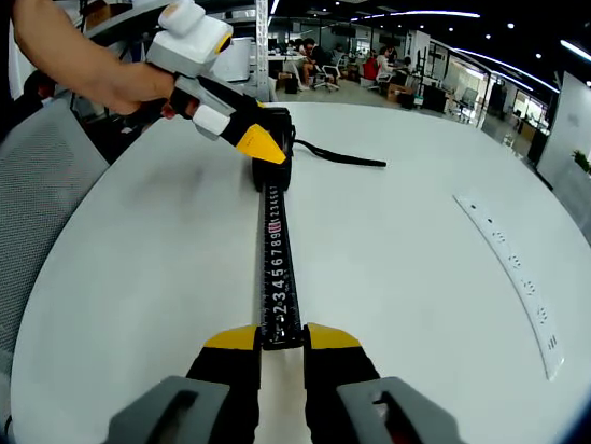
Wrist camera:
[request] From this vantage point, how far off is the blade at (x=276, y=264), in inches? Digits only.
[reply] 6.1
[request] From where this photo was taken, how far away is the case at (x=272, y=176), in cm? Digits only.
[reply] 24.8
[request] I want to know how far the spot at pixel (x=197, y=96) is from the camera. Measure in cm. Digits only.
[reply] 17.5
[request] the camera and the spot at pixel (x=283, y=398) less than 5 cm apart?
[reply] nope
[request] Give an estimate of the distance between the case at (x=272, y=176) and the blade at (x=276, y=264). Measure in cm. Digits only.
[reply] 12.3
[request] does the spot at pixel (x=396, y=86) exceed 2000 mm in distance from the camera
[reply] yep
